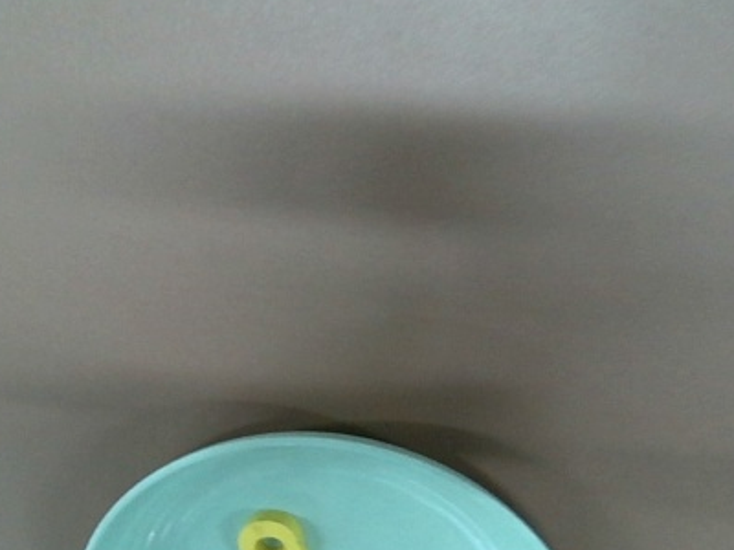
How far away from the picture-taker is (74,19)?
22.5cm

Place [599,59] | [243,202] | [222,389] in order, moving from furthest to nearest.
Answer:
[222,389] → [243,202] → [599,59]

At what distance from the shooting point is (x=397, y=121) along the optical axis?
0.226 m

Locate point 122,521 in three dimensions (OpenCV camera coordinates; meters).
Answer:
(-0.091, 0.091, 0.253)

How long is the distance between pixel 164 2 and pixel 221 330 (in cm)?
11.0

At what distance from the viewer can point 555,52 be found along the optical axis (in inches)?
8.52

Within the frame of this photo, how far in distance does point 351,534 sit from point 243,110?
16.1 centimetres

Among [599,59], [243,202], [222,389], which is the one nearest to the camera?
[599,59]

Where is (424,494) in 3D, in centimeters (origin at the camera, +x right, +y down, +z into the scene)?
(2.1, 8.0, 25.6)

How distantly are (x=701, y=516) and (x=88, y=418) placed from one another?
232mm

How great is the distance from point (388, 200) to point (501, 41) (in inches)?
2.31

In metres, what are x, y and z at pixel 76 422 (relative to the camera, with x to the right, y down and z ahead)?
(-0.114, 0.058, 0.270)

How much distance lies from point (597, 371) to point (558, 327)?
0.021 m

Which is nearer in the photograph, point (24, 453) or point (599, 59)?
point (599, 59)

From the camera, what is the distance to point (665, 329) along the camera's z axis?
23.8 cm

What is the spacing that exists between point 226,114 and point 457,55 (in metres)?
0.075

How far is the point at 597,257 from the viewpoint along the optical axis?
0.233 metres

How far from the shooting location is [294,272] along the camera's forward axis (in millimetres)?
244

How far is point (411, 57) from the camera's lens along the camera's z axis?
22.0 cm

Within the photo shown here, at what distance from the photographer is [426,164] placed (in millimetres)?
229

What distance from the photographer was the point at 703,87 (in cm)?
21.6

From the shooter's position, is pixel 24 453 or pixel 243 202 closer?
pixel 243 202

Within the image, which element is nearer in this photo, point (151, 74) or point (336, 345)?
point (151, 74)
